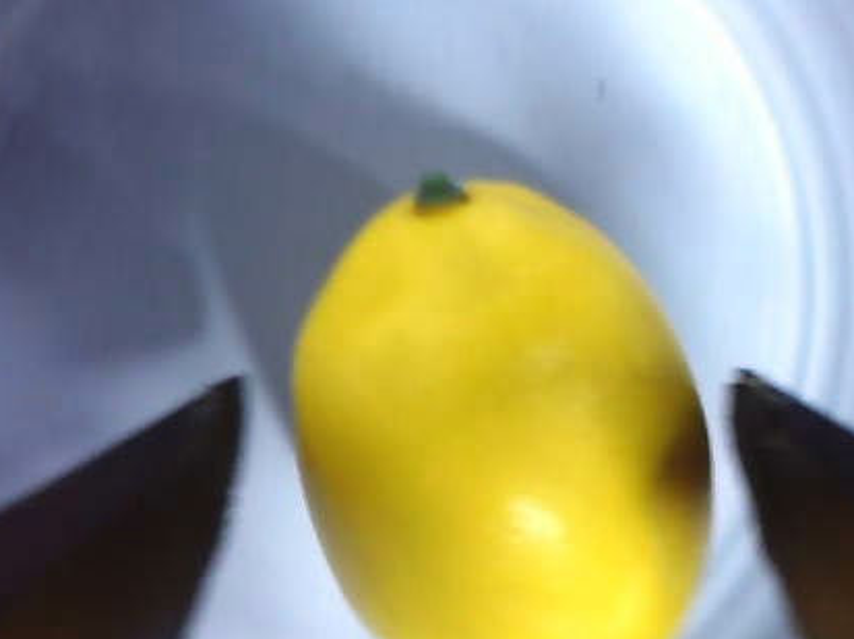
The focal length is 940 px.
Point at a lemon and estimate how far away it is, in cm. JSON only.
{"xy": [509, 441], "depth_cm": 11.3}
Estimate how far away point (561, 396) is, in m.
0.12
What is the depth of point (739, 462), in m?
0.13
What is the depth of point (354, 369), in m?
0.12
